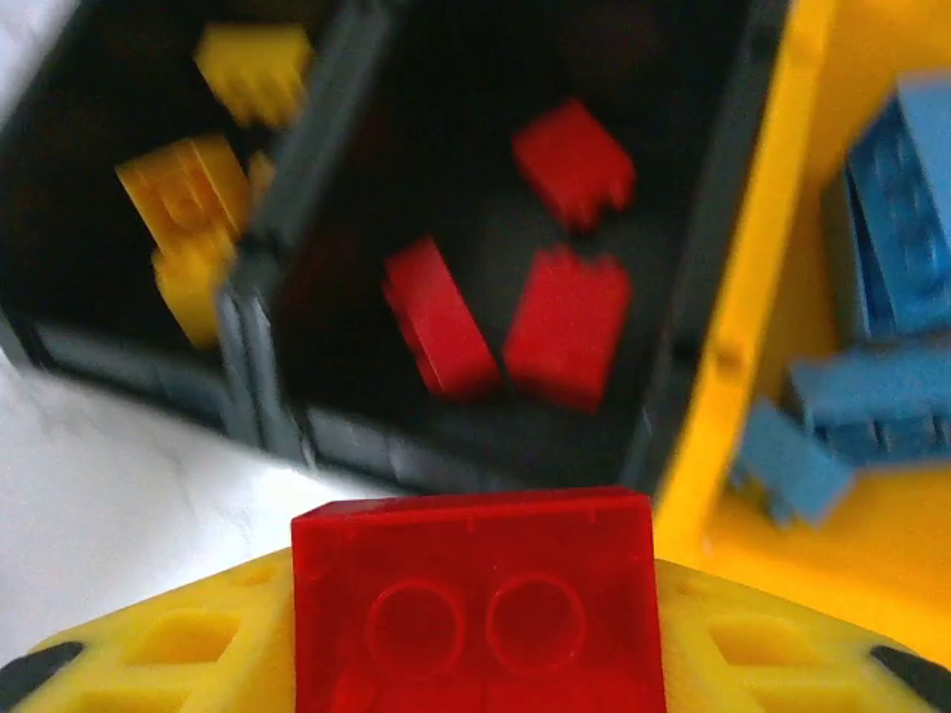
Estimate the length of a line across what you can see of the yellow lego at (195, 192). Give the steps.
True span ≈ 4.1 cm
Endpoints: (141, 214), (242, 174)
Span in the image = √((242 - 141)² + (214 - 174)²) = 109 px
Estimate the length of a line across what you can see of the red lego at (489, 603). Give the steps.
True span ≈ 4.1 cm
Endpoints: (296, 608), (656, 599)
Span in the image = √((656 - 296)² + (608 - 599)²) = 360 px
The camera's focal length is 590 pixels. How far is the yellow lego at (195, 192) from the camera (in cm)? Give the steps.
Depth = focal length · true span / span in the image = 590 · 4.1 / 109 = 22.2 cm
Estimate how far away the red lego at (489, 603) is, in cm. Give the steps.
Depth = focal length · true span / span in the image = 590 · 4.1 / 360 = 6.7 cm
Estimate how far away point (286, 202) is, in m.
0.166
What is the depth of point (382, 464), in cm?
18.1
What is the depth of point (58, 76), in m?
0.206
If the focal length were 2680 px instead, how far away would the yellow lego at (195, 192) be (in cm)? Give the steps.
Depth = focal length · true span / span in the image = 2680 · 4.1 / 109 = 100.8 cm
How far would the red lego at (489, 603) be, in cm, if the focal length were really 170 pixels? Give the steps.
Depth = focal length · true span / span in the image = 170 · 4.1 / 360 = 1.9 cm
